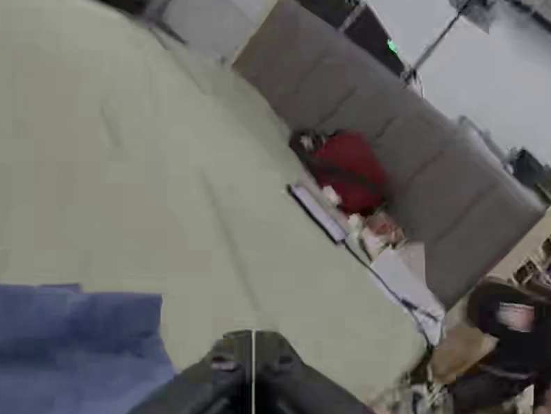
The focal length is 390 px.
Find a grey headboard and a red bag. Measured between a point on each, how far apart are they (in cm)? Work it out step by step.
Grey headboard: pixel (452, 196), depth ≈ 95.2 cm
Red bag: pixel (346, 162), depth ≈ 102.4 cm
Difference across the image ≈ 29.1 cm
Depth difference = 102.4 − 95.2 = 7.2 cm
Distance = √(difference across the image² + depth difference²) = √(29.1² + 7.2²) = 30.0 cm
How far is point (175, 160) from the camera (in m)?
0.605
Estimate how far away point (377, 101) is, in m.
1.120
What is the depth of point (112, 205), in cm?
41.1
